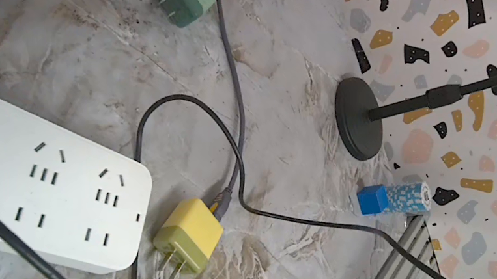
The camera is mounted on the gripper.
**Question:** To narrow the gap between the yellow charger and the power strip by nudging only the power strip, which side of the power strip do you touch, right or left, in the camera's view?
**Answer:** left

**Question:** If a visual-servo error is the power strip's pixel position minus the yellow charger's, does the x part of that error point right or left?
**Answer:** left

